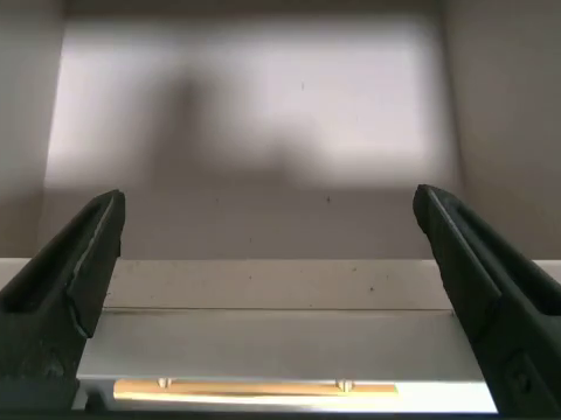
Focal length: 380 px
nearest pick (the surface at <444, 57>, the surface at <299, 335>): the surface at <299, 335>
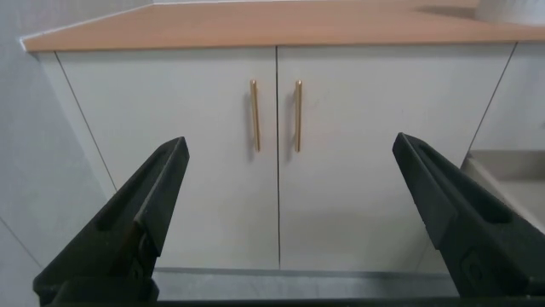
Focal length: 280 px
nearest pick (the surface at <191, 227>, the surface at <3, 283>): the surface at <3, 283>
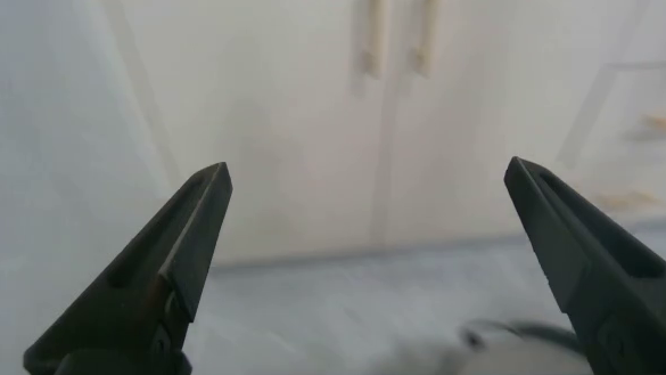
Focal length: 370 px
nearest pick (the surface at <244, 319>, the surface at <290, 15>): the surface at <290, 15>
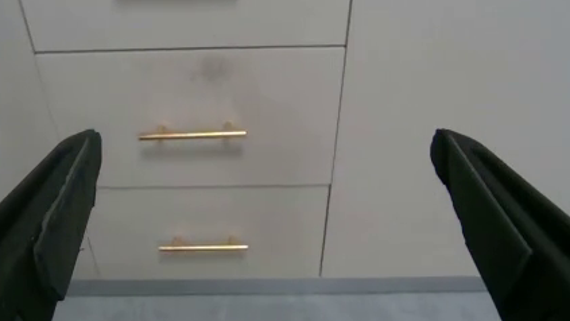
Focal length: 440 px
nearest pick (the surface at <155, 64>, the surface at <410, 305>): the surface at <155, 64>
